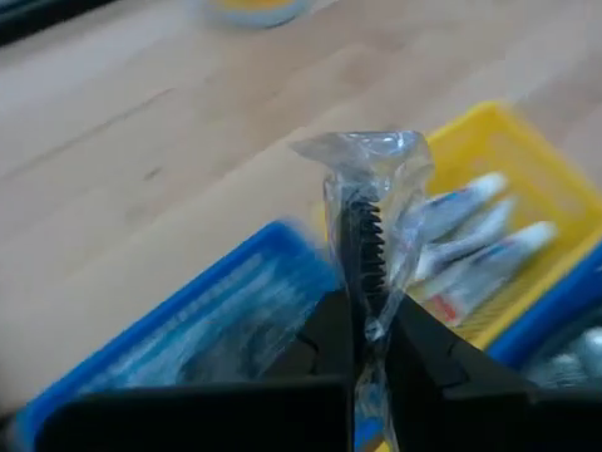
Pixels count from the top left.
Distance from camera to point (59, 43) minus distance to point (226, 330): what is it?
12.8 centimetres.
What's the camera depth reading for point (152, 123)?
31.3 centimetres.
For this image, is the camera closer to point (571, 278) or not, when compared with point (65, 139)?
Yes.
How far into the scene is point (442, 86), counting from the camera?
34.3 centimetres.
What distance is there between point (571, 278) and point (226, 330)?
19.2 centimetres.
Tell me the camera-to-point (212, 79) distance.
33.2 centimetres.
